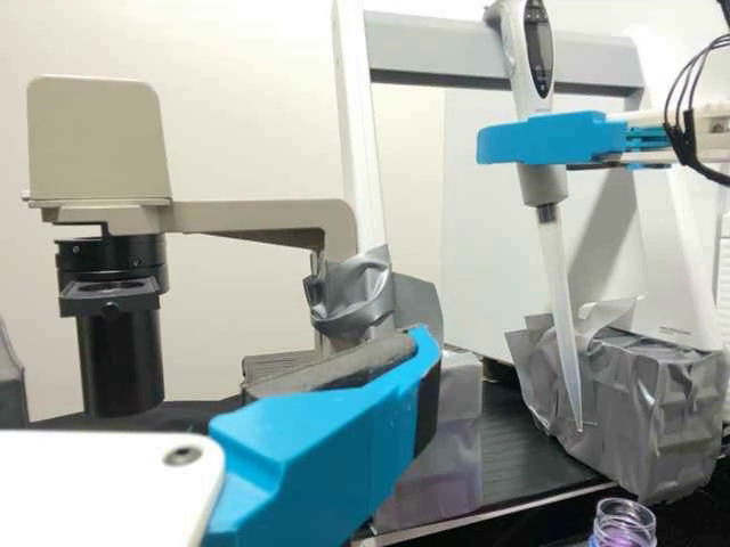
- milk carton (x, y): Milk carton not visible
- estimated depth of the spot at pixel (714, 256): 44.5 centimetres
- true distance the spot at pixel (667, 367) to the spot at pixel (537, 447): 15.6 centimetres
